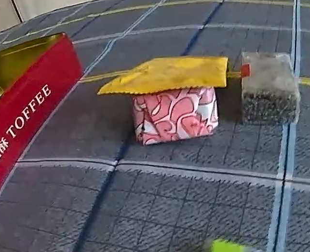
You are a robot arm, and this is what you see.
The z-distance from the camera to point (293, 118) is 17.8 cm.
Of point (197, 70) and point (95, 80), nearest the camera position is point (197, 70).
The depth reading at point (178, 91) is 17.5 cm.
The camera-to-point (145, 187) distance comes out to 17.0 cm.
